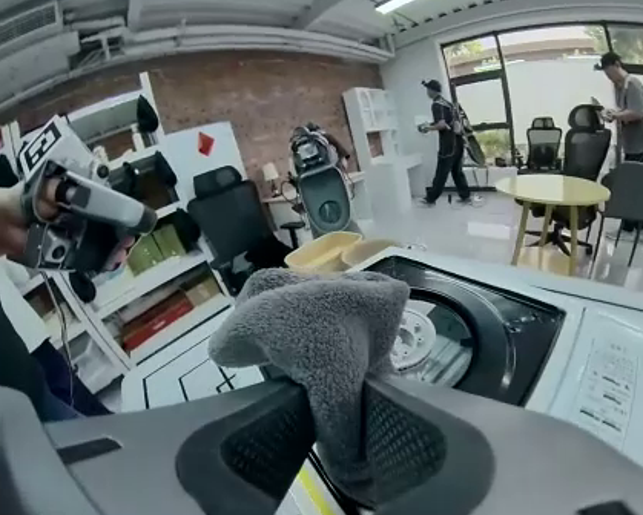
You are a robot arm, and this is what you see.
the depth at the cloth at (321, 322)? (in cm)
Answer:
8 cm
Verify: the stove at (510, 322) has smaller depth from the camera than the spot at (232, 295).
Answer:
yes
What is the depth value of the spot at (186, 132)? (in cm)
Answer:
156 cm
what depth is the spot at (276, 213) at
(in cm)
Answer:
264 cm
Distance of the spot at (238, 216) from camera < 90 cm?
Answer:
no
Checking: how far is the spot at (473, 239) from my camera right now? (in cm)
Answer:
210 cm
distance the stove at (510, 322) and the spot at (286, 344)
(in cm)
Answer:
19 cm
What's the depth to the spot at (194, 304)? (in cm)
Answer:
191 cm
